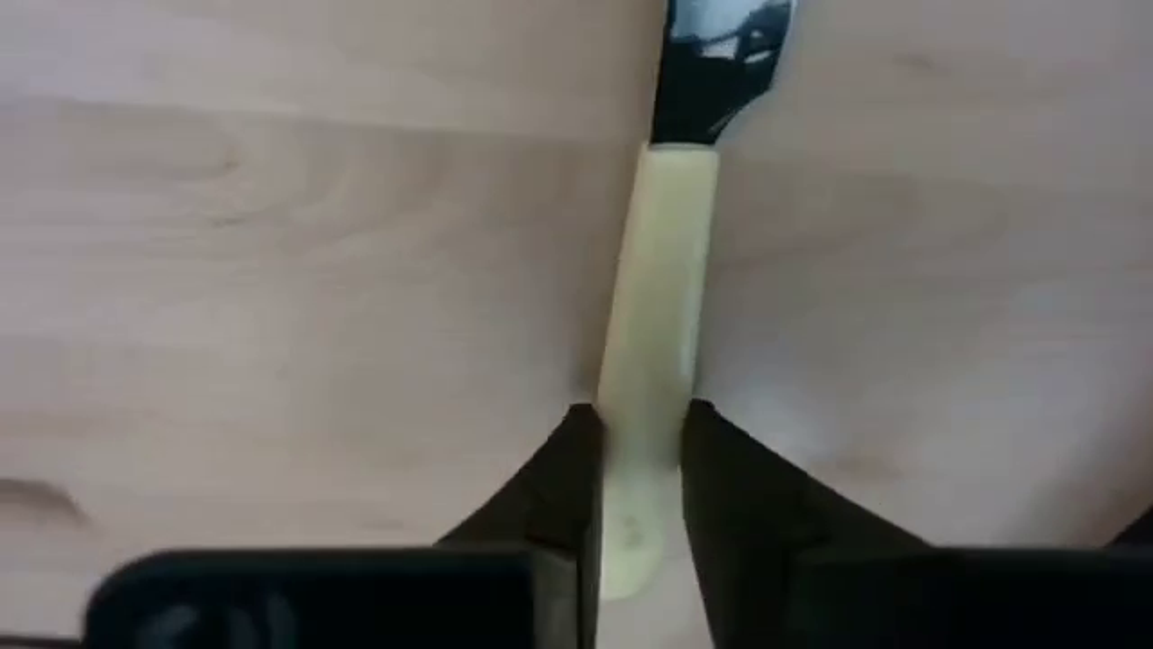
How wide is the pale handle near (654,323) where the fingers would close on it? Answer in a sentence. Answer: From the image, the width of the pale handle near (654,323) is estimated at 1.6cm.
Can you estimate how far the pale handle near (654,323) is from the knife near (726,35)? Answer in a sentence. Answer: The knife near (726,35) and the pale handle near (654,323) are 4.3cm apart.
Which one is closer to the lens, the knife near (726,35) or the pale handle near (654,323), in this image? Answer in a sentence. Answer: Out of the knife near (726,35) and the pale handle near (654,323), closest to the camera is the knife.
